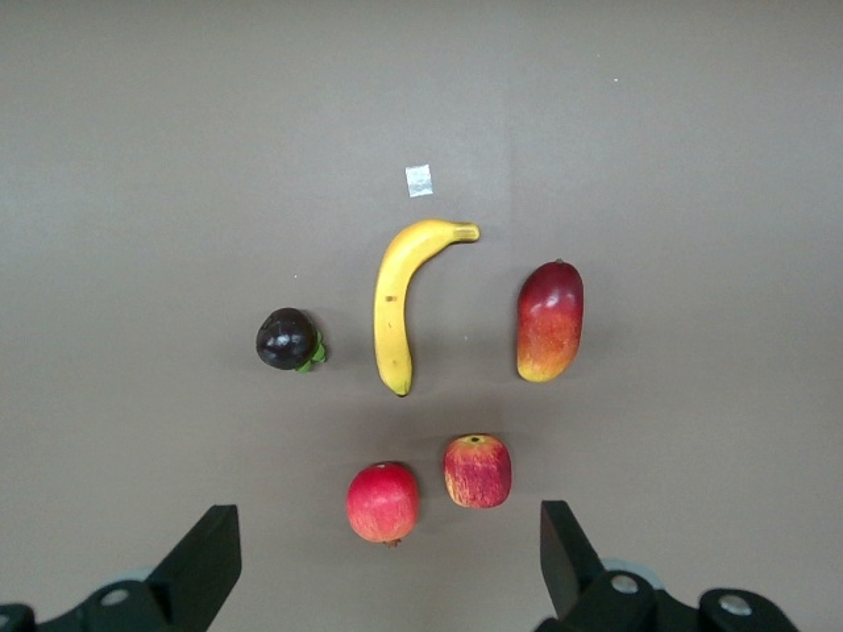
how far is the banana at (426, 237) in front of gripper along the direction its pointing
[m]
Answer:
0.344
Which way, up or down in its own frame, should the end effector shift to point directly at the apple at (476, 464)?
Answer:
down
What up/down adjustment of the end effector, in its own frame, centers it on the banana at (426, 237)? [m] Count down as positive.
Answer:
-0.114
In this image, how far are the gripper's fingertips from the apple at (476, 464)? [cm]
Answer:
35.5
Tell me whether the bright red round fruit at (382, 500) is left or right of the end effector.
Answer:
left
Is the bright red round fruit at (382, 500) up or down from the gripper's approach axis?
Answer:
down
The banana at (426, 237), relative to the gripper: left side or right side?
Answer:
right
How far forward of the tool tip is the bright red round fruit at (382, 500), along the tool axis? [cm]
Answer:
33.3
